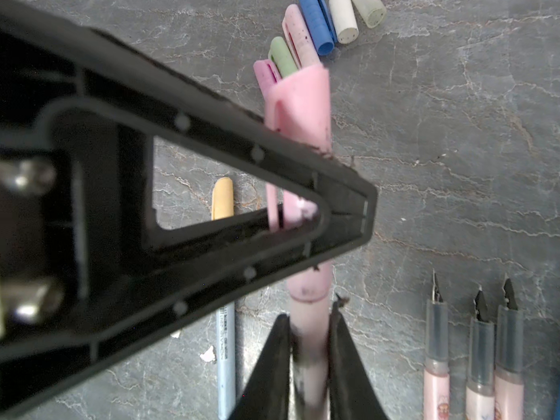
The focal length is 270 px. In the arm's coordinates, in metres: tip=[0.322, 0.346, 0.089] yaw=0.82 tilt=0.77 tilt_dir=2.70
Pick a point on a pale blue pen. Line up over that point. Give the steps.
Pale blue pen: pixel (222, 201)
Spot straight below the gripper: (305, 332)
Offset right in the picture ≈ -0.079 m
Offset up in the picture ≈ 0.058 m
Picture right, in the arm's axes = (cos(yaw), sin(yaw)) = (cos(0.82), sin(0.82)) = (0.682, 0.731)
Picture up, in the arm's axes = (-sin(yaw), cos(yaw)) = (-0.731, 0.682)
Move = offset right * picture right + offset up * picture up = -0.079 * (0.682, 0.731) + 0.058 * (-0.731, 0.682) = (-0.096, -0.018) m
New position = tip + move = (0.322, 0.346) + (-0.096, -0.018) = (0.226, 0.328) m
Length of the move = sqrt((-0.096)^2 + (-0.018)^2) = 0.098 m
Lined up already (within 0.02 m)? 0.098 >= 0.02, so no
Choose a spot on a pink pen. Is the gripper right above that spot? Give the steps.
Pink pen: pixel (435, 366)
Spot straight below the gripper: (305, 332)
Offset right in the picture ≈ 0.049 m
Offset up in the picture ≈ -0.027 m
Picture right, in the arm's axes = (cos(yaw), sin(yaw)) = (cos(0.82), sin(0.82)) = (0.682, 0.731)
Picture up, in the arm's axes = (-sin(yaw), cos(yaw)) = (-0.731, 0.682)
Move = offset right * picture right + offset up * picture up = 0.049 * (0.682, 0.731) + (-0.027) * (-0.731, 0.682) = (0.053, 0.017) m
New position = tip + move = (0.322, 0.346) + (0.053, 0.017) = (0.375, 0.363) m
Length of the move = sqrt(0.053^2 + 0.017^2) = 0.056 m
Lined up (within 0.02 m)? 0.056 >= 0.02, so no
